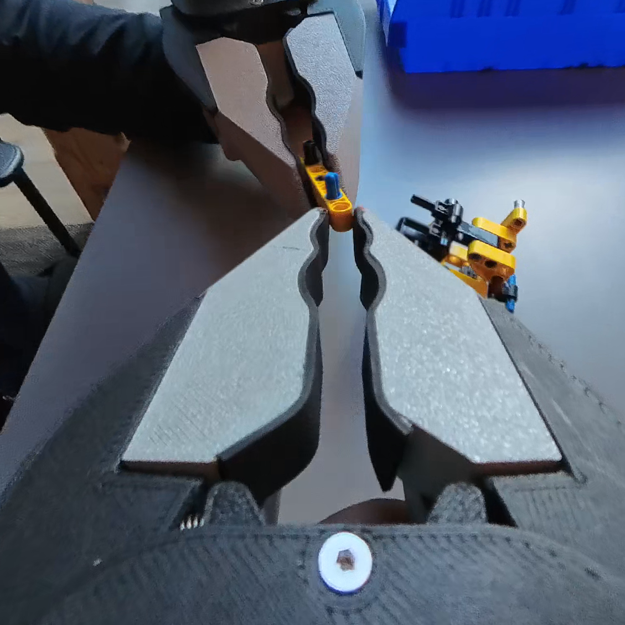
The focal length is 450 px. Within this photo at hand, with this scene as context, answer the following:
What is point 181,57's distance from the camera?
186 mm

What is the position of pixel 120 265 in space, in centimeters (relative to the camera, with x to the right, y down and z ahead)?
(-11.4, -3.1, 27.8)

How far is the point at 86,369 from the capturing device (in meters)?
0.239

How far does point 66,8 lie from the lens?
0.312m

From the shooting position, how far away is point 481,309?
9.1cm

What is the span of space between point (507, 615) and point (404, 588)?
0.011 m

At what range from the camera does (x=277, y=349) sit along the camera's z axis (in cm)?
8.5

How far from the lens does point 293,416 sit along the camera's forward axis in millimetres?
73

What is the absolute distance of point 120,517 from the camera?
0.208 feet

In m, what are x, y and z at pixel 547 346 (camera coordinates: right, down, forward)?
(0.121, 0.016, 0.223)

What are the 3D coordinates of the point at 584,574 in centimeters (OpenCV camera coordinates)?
(3.0, 2.8, 5.1)

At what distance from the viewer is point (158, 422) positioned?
74mm

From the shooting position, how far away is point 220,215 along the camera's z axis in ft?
0.975
